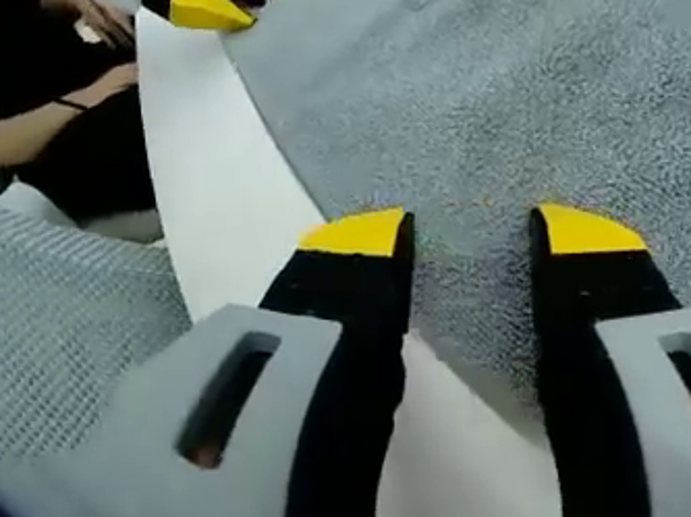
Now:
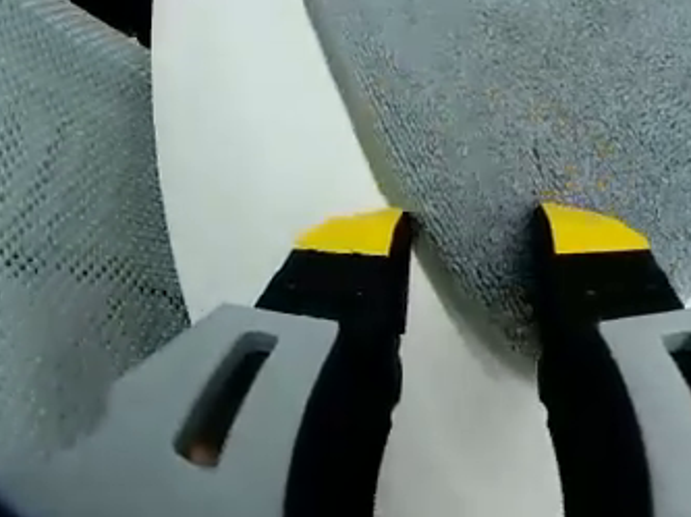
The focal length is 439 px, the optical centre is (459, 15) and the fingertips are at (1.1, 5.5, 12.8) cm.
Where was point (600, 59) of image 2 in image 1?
[588, 121]
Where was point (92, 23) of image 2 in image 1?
[108, 244]
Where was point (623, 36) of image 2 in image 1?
[606, 84]
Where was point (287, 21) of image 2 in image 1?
[270, 184]
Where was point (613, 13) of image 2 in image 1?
[588, 64]
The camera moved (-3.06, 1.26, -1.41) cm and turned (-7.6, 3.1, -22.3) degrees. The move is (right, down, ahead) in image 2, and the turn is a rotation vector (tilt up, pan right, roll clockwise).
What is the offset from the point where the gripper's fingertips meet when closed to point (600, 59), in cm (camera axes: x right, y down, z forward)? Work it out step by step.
Match in image 1: (588, 121)
Lens distortion: small
Corrected for the turn = (588, 121) rotated by (7.6, -3.1, 22.3) degrees = (523, 96)
Disparity in x = 523 - 600 = -77 px
Pixels from centre = 523 - 459 = 64 px
Depth = (focal length * move right - pixels from centre * move ahead) / disparity = (439 * (-3.06) - 64 * (-1.41)) / (-77) = (-1343.34 - (-90.24)) / (-77) = -1253.1 / (-77) = 16.3 cm
Right of the camera ~ 5.4 cm
Down from the camera ~ 1.7 cm
Offset = (right, down, depth) - fingertips = (5.4, 1.7, 16.3) - (1.1, 5.5, 12.8) = (4.3, -3.8, 3.5) cm
Between the fingers? no
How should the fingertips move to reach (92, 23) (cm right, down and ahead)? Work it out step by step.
Match in image 1: (108, 244)
Lens distortion: too large to triangulate
Estimated depth ~ 14.3 cm
Right of the camera ~ -16.2 cm
Down from the camera ~ 0.4 cm
Offset = (right, down, depth) - fingertips = (-16.2, 0.4, 14.3) - (1.1, 5.5, 12.8) = (-17.3, -5.1, 1.5) cm
Between the fingers? no
